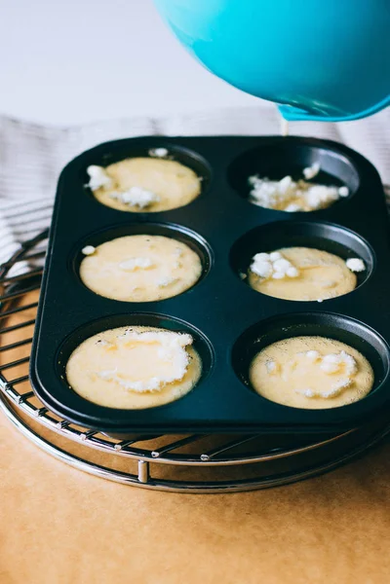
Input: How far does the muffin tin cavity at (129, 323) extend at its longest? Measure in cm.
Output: Approximately 6.6 cm.
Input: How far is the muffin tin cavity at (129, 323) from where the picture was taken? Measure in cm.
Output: 62.8 cm.
